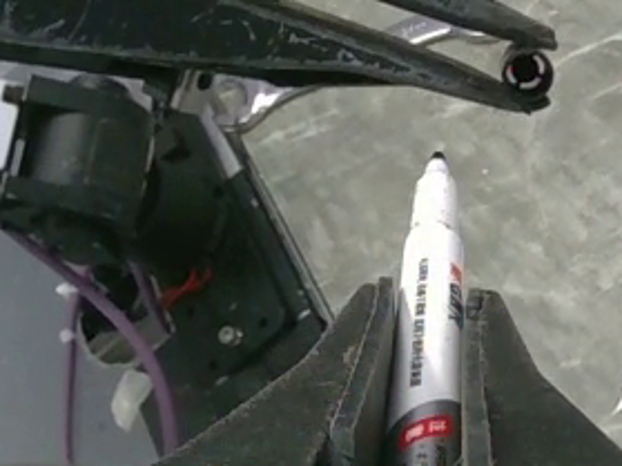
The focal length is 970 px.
Prompt: how far away is point (368, 43) from the camera in this shot
In inches, please. Number only.
Response: 8

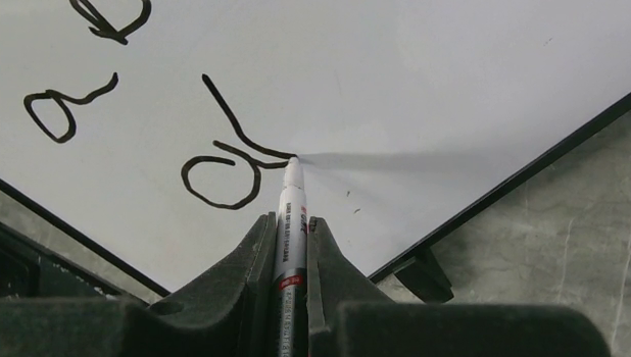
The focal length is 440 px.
Prompt: how far away is point (13, 21) from the camera in this shot
In inches, please. Number only.
Response: 7

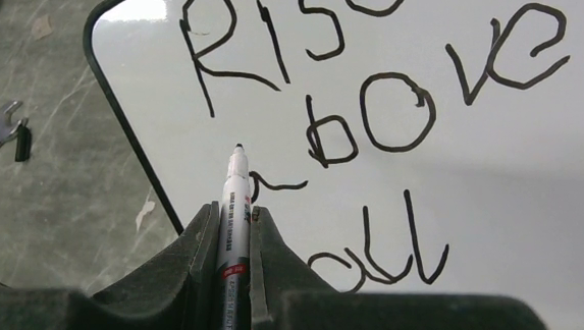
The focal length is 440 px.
Prompt: how far away is point (360, 75) from the camera in this shot
In inches, please. Number only.
Response: 10

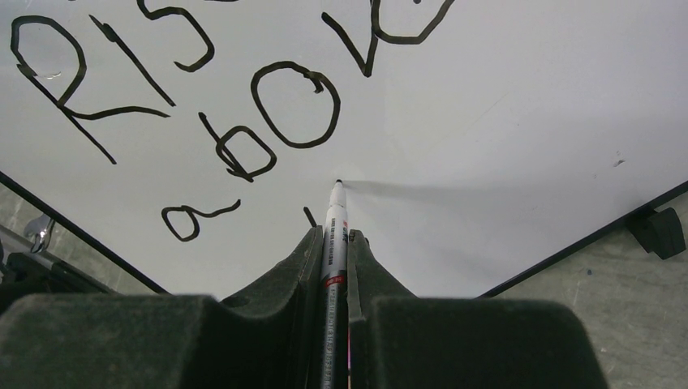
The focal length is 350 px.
Prompt: how far away is point (400, 194) from the camera in this shot
In inches, please. Number only.
Response: 8

